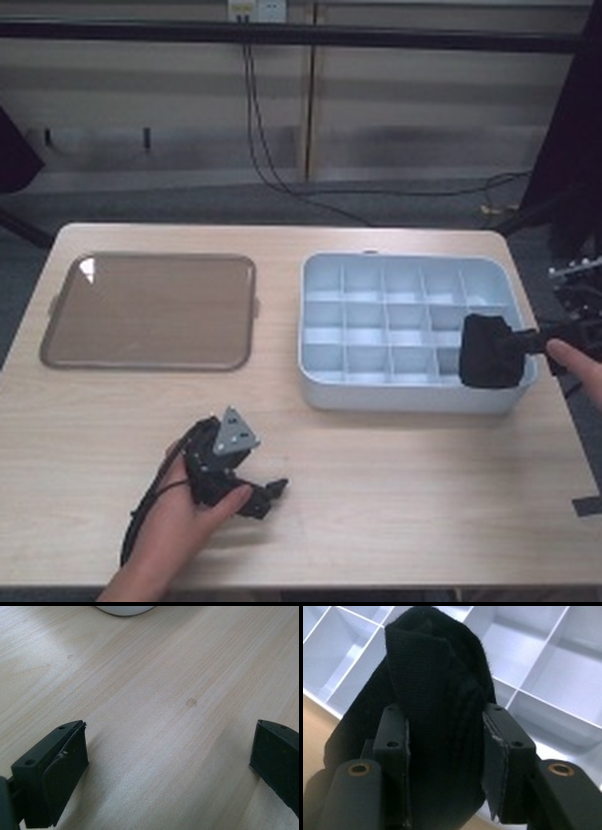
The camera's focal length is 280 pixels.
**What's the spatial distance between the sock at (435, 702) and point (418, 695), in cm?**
0.6 cm

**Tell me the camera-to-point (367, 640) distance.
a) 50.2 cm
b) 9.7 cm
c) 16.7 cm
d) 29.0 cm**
d)

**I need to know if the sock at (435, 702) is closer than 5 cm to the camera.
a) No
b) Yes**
a)

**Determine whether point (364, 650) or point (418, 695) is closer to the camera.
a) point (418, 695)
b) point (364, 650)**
a)

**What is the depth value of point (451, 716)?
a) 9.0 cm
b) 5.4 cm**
a)

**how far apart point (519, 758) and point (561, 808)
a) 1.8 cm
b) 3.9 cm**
a)

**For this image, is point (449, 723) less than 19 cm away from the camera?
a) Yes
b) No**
a)

